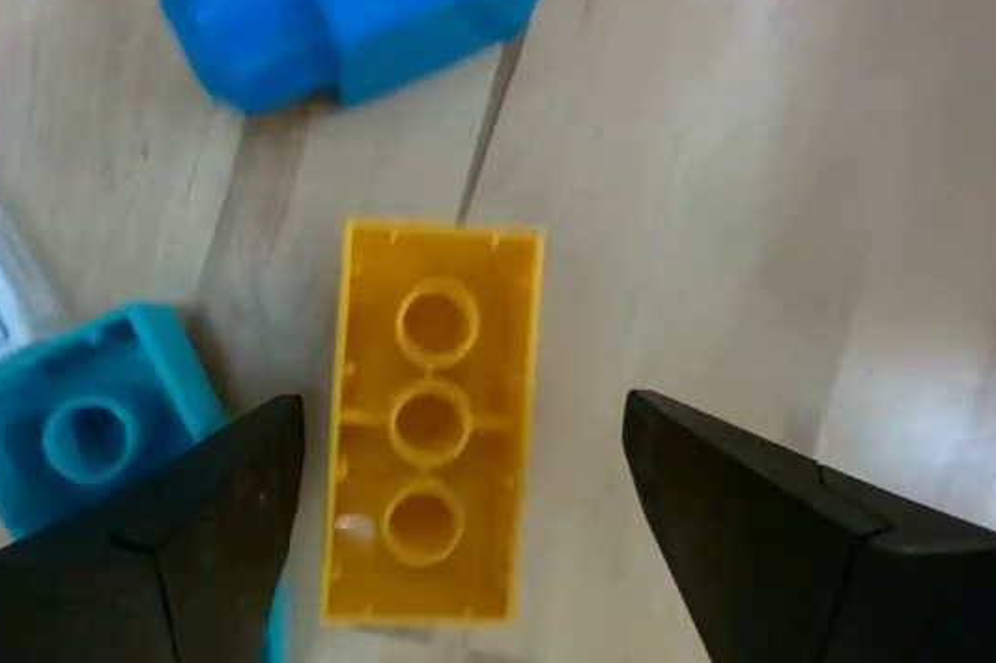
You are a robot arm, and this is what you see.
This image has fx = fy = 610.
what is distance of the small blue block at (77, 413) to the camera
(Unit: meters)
The small blue block at (77, 413) sits about 0.094 m away.
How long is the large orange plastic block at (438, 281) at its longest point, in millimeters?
around 64 mm
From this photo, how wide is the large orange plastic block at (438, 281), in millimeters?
I'd say 32 mm.
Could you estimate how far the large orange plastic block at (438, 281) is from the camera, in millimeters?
Around 98 mm.
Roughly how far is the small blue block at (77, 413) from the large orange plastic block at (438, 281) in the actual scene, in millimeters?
roughly 60 mm
